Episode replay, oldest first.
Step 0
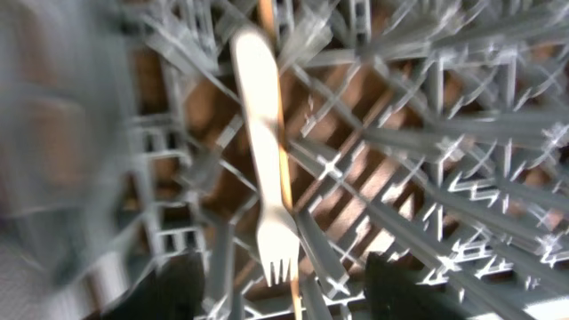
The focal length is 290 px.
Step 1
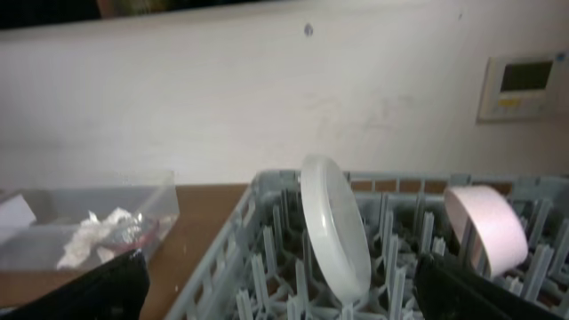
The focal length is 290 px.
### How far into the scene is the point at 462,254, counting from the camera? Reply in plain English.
Looks like 40.9 cm.

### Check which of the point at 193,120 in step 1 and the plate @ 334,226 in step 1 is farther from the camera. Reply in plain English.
My answer is the point at 193,120 in step 1.

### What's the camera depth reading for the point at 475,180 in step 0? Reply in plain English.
Estimated at 21.7 cm.

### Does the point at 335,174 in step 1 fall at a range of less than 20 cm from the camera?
no

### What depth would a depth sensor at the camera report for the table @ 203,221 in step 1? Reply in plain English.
That's 57.9 cm.

